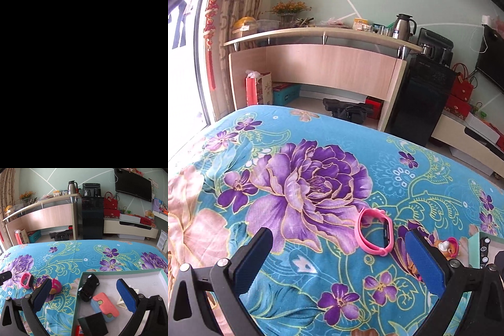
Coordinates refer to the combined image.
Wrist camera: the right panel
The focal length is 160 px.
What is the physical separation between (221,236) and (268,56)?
162.6 centimetres

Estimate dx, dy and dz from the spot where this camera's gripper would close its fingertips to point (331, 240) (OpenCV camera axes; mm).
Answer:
(-7, 39, 46)

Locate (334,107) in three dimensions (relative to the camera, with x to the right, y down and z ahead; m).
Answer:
(-0.015, -0.454, 1.137)

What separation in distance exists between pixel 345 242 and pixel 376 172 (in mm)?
134

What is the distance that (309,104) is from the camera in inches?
56.55

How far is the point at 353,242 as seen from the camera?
176 millimetres

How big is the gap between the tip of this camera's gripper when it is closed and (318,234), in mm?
64

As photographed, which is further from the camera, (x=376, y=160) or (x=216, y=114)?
(x=216, y=114)

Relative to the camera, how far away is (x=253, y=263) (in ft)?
0.231

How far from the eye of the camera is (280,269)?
13.8 centimetres

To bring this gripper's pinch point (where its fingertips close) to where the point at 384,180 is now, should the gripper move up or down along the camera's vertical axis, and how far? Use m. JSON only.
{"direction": "up", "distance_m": 0.026}

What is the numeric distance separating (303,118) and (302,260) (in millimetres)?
308

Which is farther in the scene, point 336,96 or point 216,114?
point 336,96

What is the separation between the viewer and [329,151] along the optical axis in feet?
0.944

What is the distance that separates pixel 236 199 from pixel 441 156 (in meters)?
0.436

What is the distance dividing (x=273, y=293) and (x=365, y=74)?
137.4 centimetres

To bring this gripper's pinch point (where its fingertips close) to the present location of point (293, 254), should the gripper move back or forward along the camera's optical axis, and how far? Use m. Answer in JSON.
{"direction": "forward", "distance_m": 0.028}

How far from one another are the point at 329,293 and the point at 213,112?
1.521 metres

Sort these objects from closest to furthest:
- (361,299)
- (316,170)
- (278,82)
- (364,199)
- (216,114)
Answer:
(361,299) < (364,199) < (316,170) < (216,114) < (278,82)

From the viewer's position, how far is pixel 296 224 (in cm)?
18.2

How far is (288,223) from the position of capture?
0.182 m

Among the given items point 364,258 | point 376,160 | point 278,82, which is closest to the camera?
point 364,258

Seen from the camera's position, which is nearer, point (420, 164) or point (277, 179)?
point (277, 179)

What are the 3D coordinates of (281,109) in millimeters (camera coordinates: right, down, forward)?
(-145, -161, 392)

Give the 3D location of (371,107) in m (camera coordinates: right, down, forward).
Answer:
(0.294, -0.509, 1.245)

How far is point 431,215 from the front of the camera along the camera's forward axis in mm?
216

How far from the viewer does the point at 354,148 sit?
30.3 centimetres
